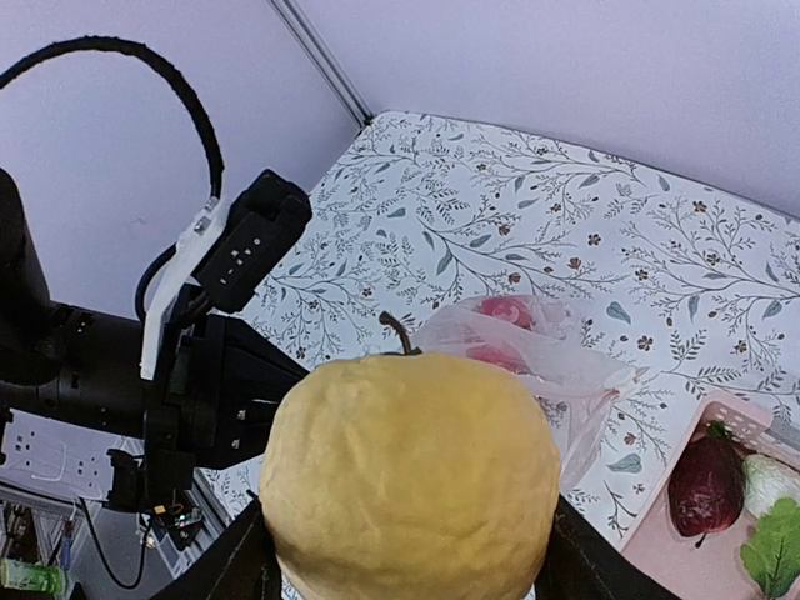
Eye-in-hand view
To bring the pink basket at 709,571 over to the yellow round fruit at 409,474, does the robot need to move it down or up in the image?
Up
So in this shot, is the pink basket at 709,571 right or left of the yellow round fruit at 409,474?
Right
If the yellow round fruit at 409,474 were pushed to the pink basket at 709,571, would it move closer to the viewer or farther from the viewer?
Farther
